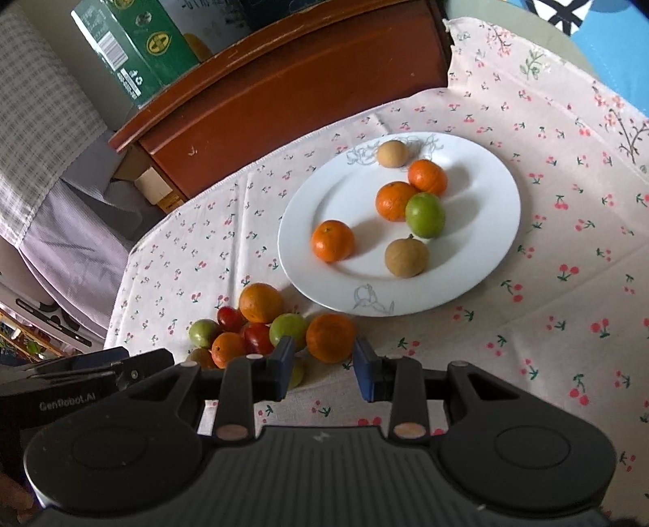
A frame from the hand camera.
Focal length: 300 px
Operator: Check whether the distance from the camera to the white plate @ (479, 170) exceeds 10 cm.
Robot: yes
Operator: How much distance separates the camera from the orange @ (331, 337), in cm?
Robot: 17.8 cm
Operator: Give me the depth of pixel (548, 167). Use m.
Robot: 0.200 m
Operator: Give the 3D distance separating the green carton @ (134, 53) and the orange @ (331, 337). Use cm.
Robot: 39.1 cm
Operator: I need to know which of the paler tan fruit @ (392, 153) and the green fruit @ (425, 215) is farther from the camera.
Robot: the paler tan fruit
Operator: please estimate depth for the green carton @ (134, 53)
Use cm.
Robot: 24.0 cm
